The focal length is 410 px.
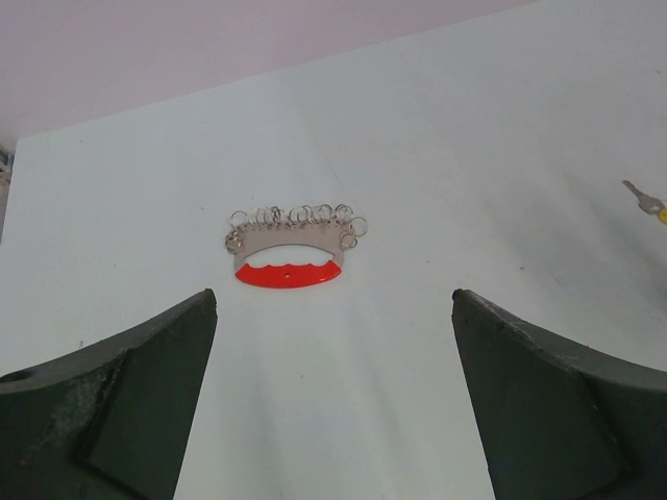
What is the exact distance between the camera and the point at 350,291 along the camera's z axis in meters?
0.436

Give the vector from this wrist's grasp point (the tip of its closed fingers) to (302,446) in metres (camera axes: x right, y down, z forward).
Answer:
(-0.029, 0.154, 0.211)

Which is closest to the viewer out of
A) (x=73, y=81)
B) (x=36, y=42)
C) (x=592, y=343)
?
(x=592, y=343)

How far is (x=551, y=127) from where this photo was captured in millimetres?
538

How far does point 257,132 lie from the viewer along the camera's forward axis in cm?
57.6

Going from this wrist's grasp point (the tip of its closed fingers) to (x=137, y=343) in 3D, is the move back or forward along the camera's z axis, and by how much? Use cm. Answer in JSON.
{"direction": "back", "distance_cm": 5.4}

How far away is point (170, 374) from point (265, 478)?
290mm

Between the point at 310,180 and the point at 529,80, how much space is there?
0.361 metres

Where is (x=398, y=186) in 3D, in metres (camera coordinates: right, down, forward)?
(0.076, -0.082, 0.506)

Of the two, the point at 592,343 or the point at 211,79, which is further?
the point at 211,79

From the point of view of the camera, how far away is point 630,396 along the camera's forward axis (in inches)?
2.36

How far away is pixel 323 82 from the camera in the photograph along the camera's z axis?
2.038 ft

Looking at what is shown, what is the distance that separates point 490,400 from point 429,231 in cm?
36.5

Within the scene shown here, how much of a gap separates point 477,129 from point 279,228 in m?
0.299

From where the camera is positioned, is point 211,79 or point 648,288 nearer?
point 648,288

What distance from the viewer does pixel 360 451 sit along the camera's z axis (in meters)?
0.355

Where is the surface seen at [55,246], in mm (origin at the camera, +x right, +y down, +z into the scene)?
(-347, -8, 497)

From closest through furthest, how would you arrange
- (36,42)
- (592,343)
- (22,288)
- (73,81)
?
1. (592,343)
2. (22,288)
3. (36,42)
4. (73,81)

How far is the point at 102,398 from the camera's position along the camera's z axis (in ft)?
0.257

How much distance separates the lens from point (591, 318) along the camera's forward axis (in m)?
0.401

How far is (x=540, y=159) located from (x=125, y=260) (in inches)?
20.61

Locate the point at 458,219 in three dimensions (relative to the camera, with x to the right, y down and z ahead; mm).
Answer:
(141, -39, 474)

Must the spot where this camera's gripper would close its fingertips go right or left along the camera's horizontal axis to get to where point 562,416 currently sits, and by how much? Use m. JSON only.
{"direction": "right", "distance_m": 0.045}

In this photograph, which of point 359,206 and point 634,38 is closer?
point 359,206

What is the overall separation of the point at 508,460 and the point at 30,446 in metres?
0.102

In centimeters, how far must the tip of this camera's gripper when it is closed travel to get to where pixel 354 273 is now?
29.9

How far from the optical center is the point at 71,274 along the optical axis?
0.474 metres
